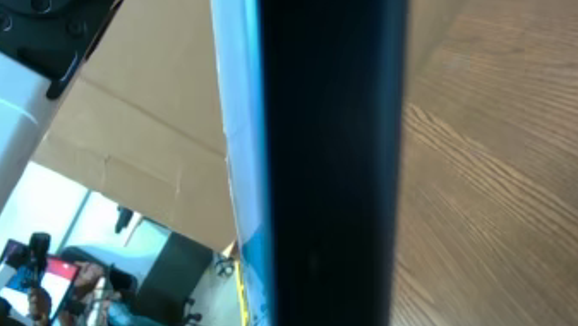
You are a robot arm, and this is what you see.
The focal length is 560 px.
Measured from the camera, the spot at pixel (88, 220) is 353 centimetres away.
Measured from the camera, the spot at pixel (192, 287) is 371 centimetres away.
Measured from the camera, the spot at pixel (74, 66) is 22 centimetres away.
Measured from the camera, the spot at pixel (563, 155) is 53 centimetres away.
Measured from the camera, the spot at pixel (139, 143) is 92 centimetres away.
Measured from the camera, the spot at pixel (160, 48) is 86 centimetres away.
